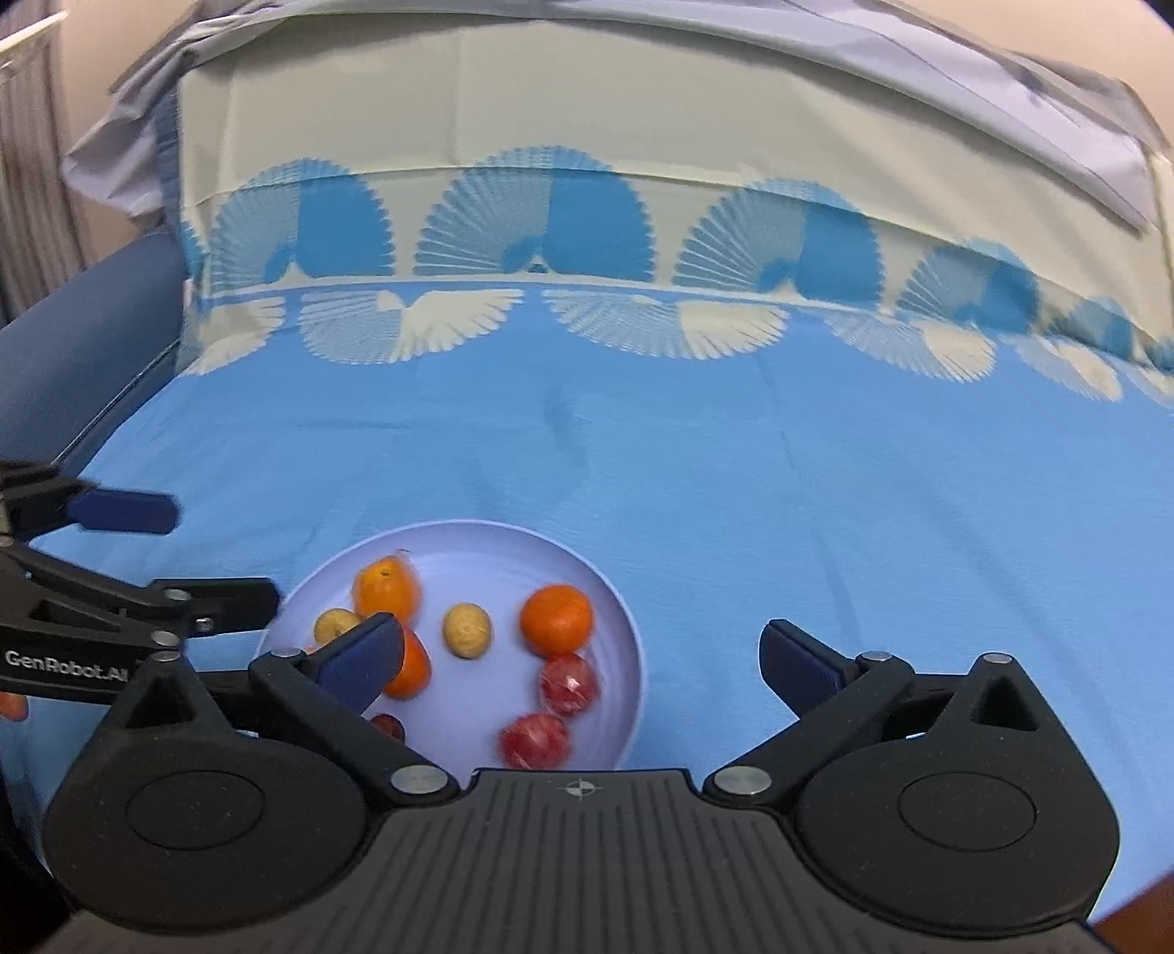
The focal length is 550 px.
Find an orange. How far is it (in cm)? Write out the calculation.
Position in the image: (556, 621)
Edge pixels: (519, 626), (593, 613)
Apparent size = √((593 - 519)² + (626 - 613)²) = 75 px
Actual size ≈ 3.8 cm
Distance from the camera = focal length · actual size / apparent size = 550 · 3.8 / 75 = 27.9 cm
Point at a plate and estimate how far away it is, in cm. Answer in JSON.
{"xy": [467, 561], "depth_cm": 31.5}
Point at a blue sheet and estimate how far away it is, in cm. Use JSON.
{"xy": [939, 521], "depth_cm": 33.9}
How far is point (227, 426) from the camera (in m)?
0.442
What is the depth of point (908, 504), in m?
0.354
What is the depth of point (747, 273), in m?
0.600
